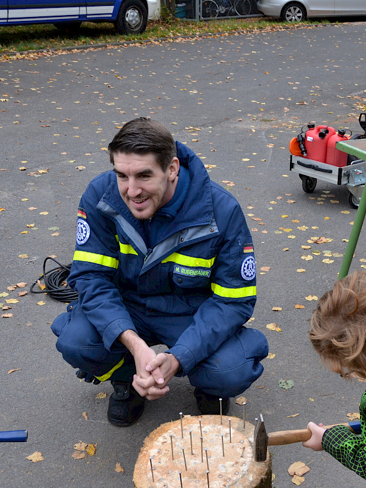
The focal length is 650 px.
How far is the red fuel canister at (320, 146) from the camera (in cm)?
609.0
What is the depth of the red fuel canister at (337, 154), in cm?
596.1
